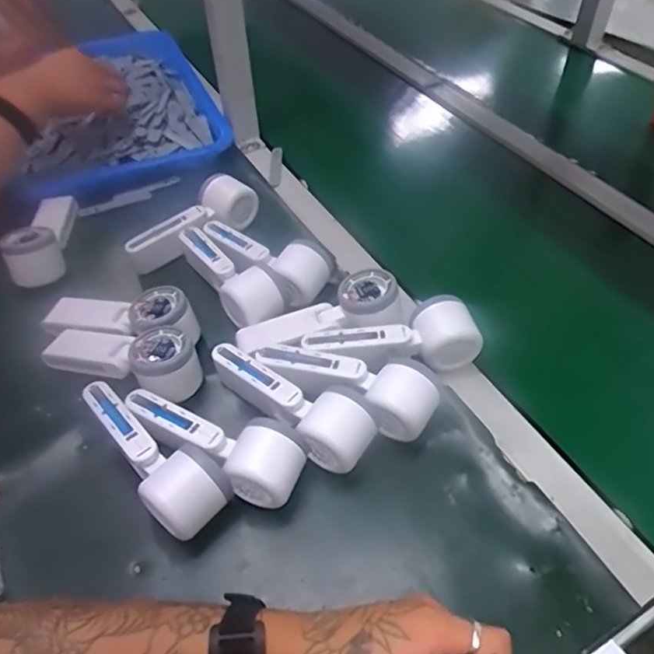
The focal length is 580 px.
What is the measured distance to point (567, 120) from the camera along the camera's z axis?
46.19 inches

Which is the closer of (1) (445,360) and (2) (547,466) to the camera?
(2) (547,466)

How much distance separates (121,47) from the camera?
2.936ft

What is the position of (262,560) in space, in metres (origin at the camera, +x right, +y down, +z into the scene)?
(-0.051, 0.184, 0.459)

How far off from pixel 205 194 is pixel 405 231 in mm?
483

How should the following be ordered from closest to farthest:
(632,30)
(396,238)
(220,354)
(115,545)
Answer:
(115,545) → (220,354) → (396,238) → (632,30)

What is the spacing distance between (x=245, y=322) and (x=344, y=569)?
253 mm

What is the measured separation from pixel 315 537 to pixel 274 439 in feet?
0.287

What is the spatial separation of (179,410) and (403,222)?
69.2 cm

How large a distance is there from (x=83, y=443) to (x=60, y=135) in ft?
1.577

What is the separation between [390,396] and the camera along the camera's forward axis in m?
0.503

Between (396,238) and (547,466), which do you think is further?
(396,238)

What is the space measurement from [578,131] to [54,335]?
105.5 cm

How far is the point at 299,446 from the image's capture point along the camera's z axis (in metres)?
0.480

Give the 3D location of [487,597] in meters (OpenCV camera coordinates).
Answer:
(0.119, 0.200, 0.430)

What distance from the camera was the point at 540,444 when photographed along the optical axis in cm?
51.3

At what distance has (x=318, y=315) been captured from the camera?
57.6cm

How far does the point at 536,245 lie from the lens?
49.51 inches

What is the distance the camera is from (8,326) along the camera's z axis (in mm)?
620

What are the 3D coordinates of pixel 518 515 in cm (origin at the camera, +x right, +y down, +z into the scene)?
(15.4, 15.2, 46.8)

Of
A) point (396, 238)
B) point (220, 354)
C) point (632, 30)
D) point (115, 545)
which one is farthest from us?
point (632, 30)

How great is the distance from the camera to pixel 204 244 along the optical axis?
657mm

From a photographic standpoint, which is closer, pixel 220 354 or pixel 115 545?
pixel 115 545
